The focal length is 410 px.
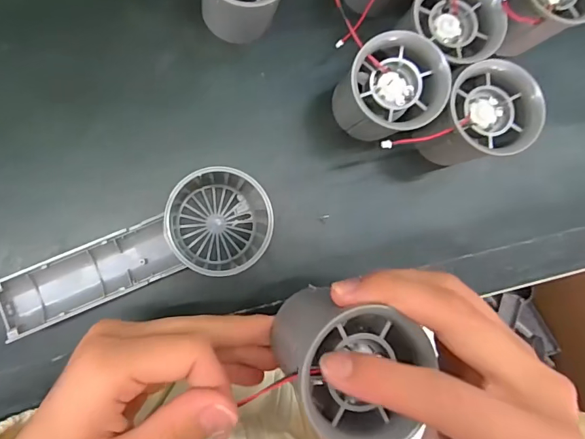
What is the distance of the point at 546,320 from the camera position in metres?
0.921

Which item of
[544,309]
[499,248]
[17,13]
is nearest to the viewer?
[17,13]

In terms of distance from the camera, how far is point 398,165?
0.301 meters

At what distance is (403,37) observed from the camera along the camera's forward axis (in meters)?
0.234

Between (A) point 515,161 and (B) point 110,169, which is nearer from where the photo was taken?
(B) point 110,169

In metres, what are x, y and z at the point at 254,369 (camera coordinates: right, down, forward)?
(-0.021, 0.076, 0.213)

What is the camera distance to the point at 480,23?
0.872 ft

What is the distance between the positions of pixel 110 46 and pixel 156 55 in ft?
0.103

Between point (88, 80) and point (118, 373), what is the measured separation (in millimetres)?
192

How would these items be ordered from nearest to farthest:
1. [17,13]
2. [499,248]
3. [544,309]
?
[17,13] < [499,248] < [544,309]

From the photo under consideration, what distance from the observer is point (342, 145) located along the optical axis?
0.959ft

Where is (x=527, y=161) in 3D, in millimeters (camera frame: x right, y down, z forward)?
(163, -43, 317)

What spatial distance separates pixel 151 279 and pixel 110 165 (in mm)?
85

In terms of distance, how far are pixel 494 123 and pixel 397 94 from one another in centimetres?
6.2

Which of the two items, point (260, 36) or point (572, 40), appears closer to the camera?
point (260, 36)

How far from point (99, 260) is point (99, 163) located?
0.067 metres

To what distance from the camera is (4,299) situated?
21.0cm

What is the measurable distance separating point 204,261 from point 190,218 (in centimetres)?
2.9

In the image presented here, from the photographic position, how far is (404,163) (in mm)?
301

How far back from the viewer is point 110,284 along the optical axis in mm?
225

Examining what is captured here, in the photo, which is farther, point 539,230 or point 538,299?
point 538,299

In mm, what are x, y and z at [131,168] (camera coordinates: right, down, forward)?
(-108, -34, 256)

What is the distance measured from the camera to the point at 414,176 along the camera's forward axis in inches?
11.99
